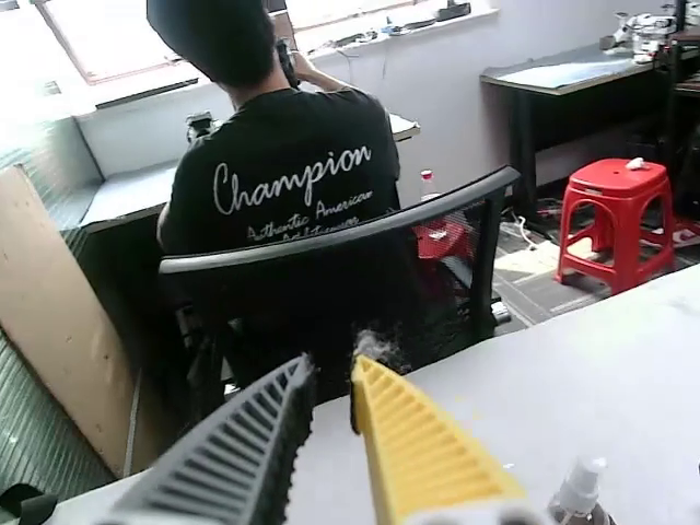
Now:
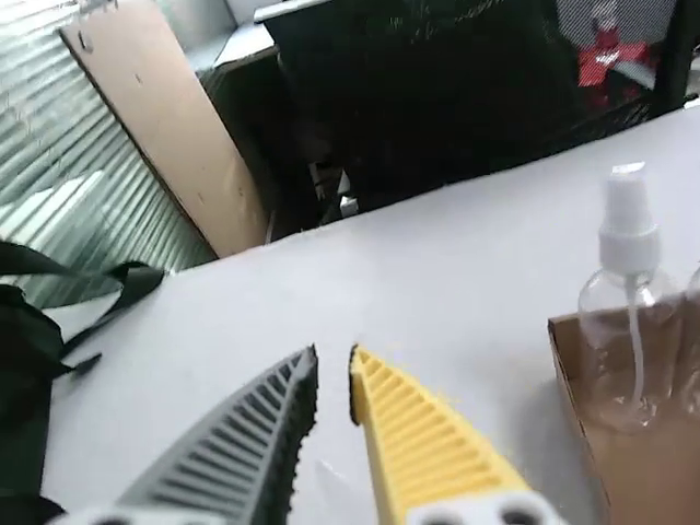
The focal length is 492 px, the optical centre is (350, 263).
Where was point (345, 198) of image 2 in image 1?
[228, 385]
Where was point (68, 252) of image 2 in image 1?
out of view
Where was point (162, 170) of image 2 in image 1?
[25, 347]
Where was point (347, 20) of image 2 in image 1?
[238, 271]
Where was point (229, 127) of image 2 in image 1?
[94, 286]
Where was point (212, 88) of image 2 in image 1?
[77, 247]
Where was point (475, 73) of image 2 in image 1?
[338, 299]
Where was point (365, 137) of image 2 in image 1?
[250, 343]
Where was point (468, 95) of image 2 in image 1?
[334, 313]
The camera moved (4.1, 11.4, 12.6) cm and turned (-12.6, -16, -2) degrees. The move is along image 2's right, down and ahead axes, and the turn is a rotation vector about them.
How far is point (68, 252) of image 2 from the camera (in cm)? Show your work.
Match in image 1: out of view, so can't triangulate
Depth by eye ~ 76.7 cm
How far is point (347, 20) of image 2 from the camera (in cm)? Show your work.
Match in image 1: (238, 271)
Lens distortion: small
With the camera's turn undone = (238, 271) rotated by (12.6, 16, 2) degrees = (379, 160)
Parallax in y = 160 - 20 = 140 px
Pixels from centre = 160 - 263 = -103 px
Depth = (focal length * move down - pixels from centre * move ahead) / parallax = (492 * 11.4 - (-103) * 12.6) / 140 = (5608.8 - (-1297.8)) / 140 = 6906.6 / 140 = 49.3 cm
